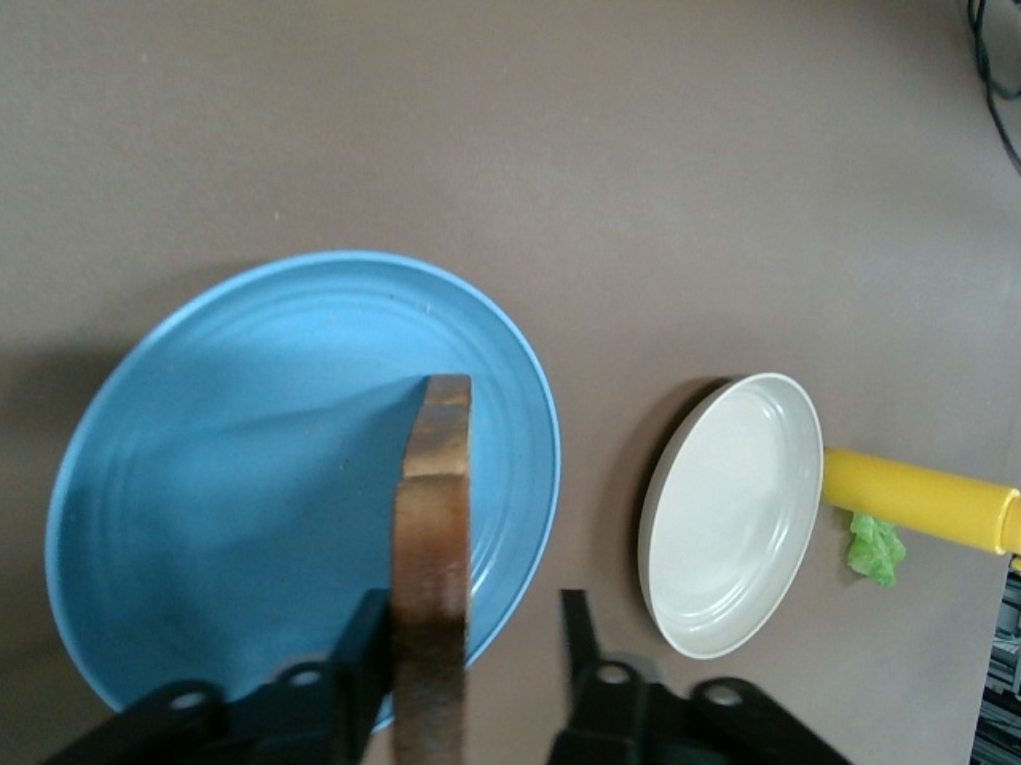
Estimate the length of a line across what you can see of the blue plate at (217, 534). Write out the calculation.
Actual span ≈ 19.7 cm
Opposite edges: (49, 510), (557, 433)
Span in pixels = √((557 - 49)² + (510 - 433)²) = 514 px
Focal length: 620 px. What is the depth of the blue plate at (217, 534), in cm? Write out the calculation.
Distance = focal length × actual span / span in pixels = 620 × 19.7 / 514 = 23.8 cm
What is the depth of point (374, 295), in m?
0.247
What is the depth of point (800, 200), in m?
0.440
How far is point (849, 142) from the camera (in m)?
0.468
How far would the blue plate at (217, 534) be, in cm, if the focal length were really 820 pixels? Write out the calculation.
Distance = focal length × actual span / span in pixels = 820 × 19.7 / 514 = 31.4 cm
